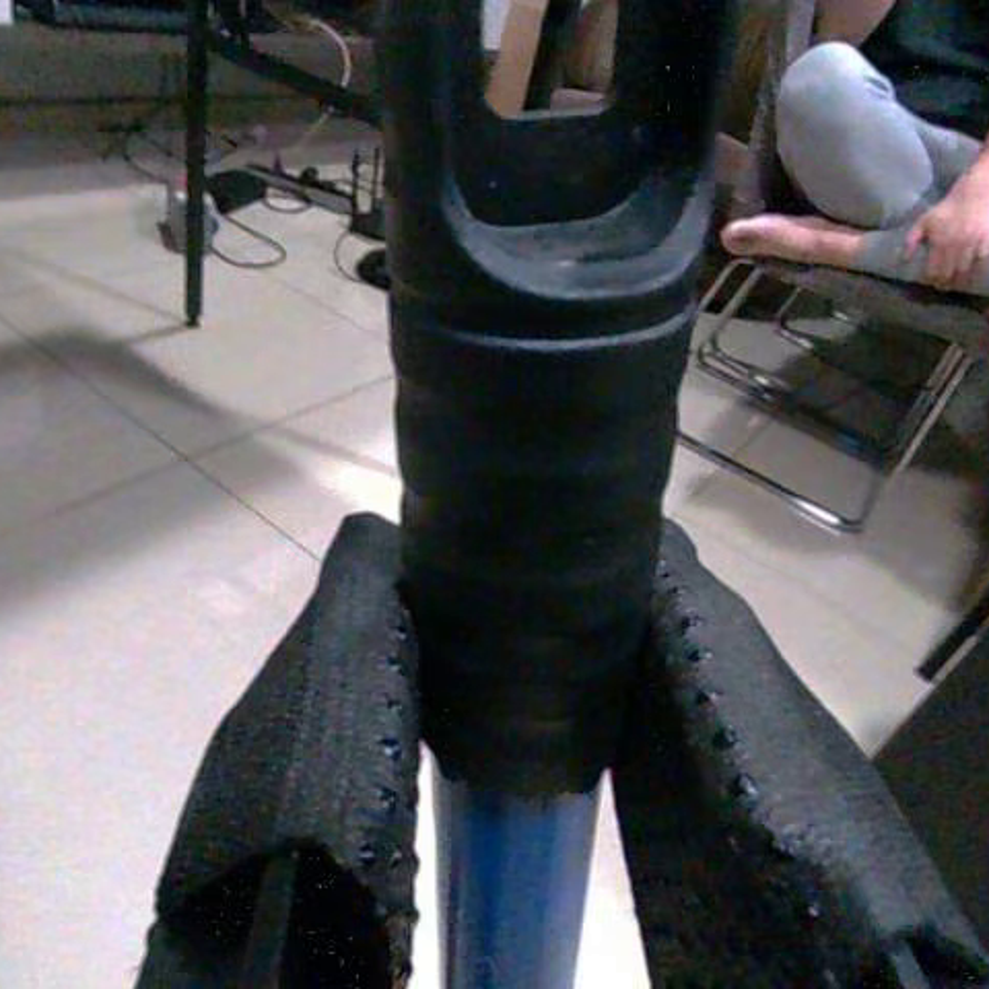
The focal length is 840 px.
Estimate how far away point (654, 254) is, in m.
0.061
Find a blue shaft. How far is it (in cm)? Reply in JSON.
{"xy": [514, 907], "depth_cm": 9.6}
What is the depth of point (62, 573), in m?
0.924
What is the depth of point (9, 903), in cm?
65.8
